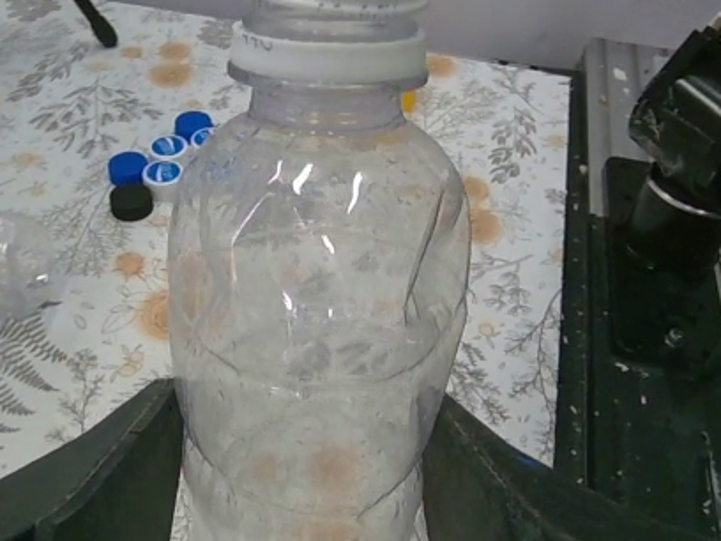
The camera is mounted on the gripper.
Query: Is the gripper located left or right of the blue cap near (128, 165) in the camera view?
Result: right
Query: Looking at the image, is the blue-topped bottle cap near (166, 147) to the left or to the right of the gripper's fingertips?
Result: left
